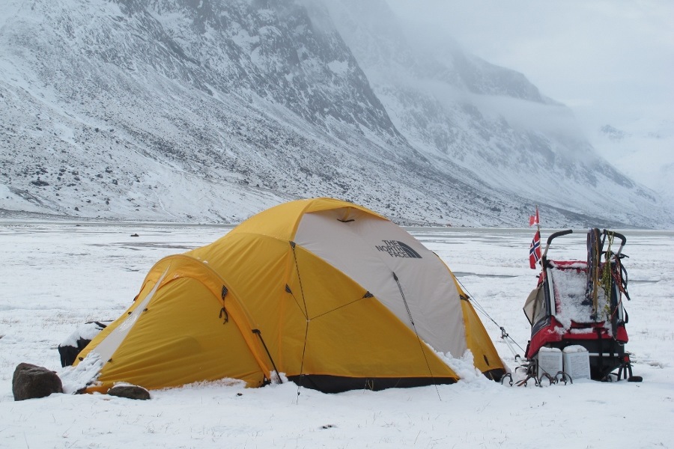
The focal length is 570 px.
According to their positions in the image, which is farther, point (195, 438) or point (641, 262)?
point (641, 262)

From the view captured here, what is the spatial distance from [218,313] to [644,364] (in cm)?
623

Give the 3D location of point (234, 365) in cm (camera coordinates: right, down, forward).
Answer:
(-123, 170, 685)

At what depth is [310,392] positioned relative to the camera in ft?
21.8

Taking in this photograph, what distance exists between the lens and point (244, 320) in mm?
7062

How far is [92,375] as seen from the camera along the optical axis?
6.50 metres

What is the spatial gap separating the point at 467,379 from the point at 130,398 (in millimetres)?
4066

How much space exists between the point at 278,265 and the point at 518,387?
348cm

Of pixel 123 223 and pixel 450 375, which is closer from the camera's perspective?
pixel 450 375

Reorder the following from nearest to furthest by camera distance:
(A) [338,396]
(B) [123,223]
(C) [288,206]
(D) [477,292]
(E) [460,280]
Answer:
(A) [338,396], (C) [288,206], (D) [477,292], (E) [460,280], (B) [123,223]

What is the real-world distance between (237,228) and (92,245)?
79.2 feet

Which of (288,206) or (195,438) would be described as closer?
(195,438)

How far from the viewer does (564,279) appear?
7.67 m

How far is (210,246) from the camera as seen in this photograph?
820 centimetres

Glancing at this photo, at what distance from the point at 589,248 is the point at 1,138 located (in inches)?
3273

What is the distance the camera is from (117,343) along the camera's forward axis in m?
6.91

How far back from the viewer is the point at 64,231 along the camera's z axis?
42844mm

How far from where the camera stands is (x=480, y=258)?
1132 inches

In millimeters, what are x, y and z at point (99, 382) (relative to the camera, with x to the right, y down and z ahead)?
(-2677, 1789, 6410)

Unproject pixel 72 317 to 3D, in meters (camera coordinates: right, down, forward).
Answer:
(-5.14, 1.81, 11.02)

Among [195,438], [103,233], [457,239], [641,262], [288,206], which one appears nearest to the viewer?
[195,438]

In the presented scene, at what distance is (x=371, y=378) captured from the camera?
6.96 meters

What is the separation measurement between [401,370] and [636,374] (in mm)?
3392
